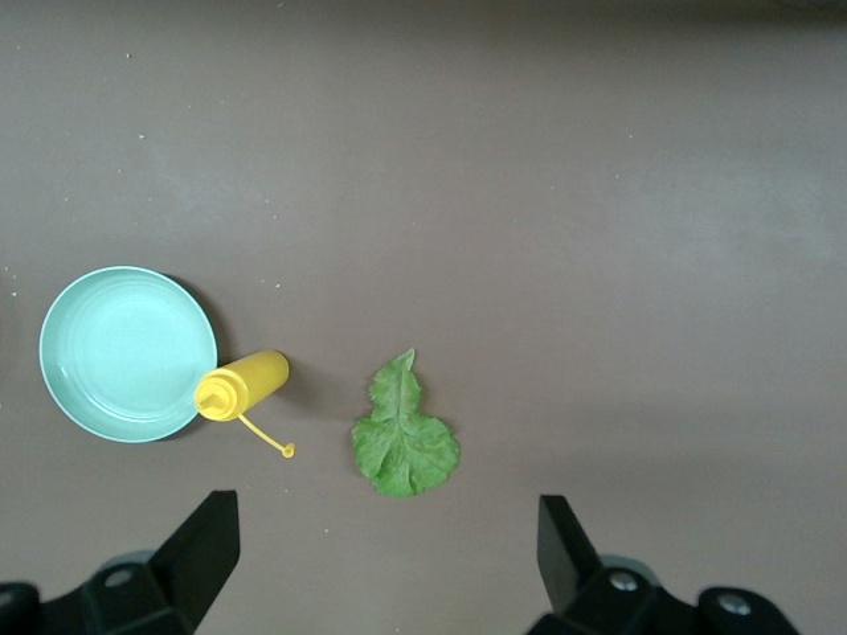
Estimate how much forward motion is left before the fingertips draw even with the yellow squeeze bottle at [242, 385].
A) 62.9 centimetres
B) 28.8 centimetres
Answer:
B
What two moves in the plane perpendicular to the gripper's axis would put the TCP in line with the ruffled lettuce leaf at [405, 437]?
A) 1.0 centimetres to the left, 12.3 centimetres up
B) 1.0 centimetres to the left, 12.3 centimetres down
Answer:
B
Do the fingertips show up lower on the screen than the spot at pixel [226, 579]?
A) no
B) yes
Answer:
A
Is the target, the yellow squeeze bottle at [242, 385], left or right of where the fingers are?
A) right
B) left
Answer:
B
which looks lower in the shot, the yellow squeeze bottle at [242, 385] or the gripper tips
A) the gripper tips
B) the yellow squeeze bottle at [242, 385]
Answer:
A
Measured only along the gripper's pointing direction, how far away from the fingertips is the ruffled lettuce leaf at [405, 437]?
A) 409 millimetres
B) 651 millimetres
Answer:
A
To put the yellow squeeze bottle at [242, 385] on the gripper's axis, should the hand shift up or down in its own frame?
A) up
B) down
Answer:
B
